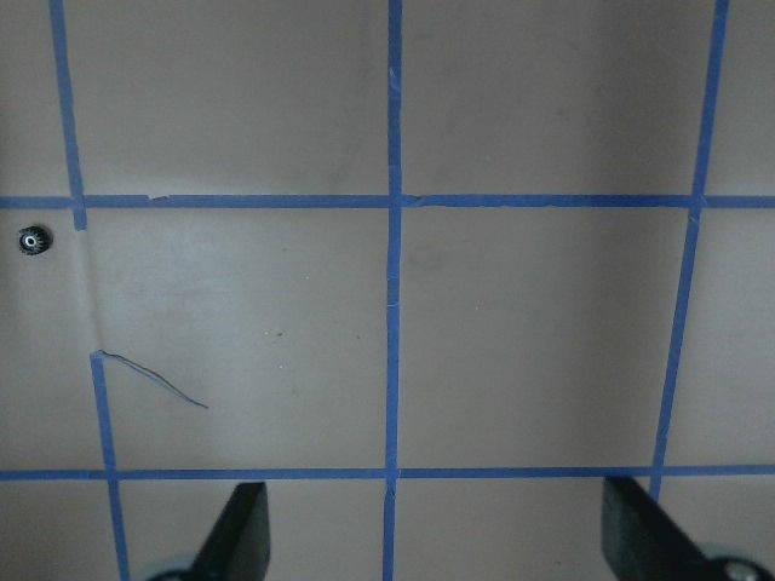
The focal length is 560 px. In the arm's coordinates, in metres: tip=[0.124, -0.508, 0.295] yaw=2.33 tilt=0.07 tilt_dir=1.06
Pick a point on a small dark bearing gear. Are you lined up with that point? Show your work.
Small dark bearing gear: pixel (33, 239)
Where the gripper would land: (399, 298)
Error right in the image ≈ -0.282 m
Error up in the image ≈ 0.058 m
Image right, in the arm's axes = (cos(yaw), sin(yaw)) = (cos(2.33), sin(2.33)) = (-0.688, 0.725)
Image up, in the arm's axes = (-sin(yaw), cos(yaw)) = (-0.725, -0.688)
Move = error right × image right + error up × image up = -0.282 × (-0.688, 0.725) + 0.058 × (-0.725, -0.688) = (0.152, -0.244) m
New position = tip + move = (0.124, -0.508) + (0.152, -0.244) = (0.276, -0.752) m
Length of the move = √(0.152² + (-0.244)²) = 0.287 m
Lined up (within 0.02 m)? 0.287 ≥ 0.02, so no
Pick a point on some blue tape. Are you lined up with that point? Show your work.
Blue tape: pixel (70, 145)
Where the gripper would land: (399, 298)
Error right in the image ≈ -0.246 m
Error up in the image ≈ 0.127 m
Image right, in the arm's axes = (cos(yaw), sin(yaw)) = (cos(2.33), sin(2.33)) = (-0.688, 0.725)
Image up, in the arm's axes = (-sin(yaw), cos(yaw)) = (-0.725, -0.688)
Move = error right × image right + error up × image up = -0.246 × (-0.688, 0.725) + 0.127 × (-0.725, -0.688) = (0.077, -0.266) m
New position = tip + move = (0.124, -0.508) + (0.077, -0.266) = (0.201, -0.774) m
Length of the move = √(0.077² + (-0.266)²) = 0.277 m
Lined up (within 0.02 m)? 0.277 ≥ 0.02, so no
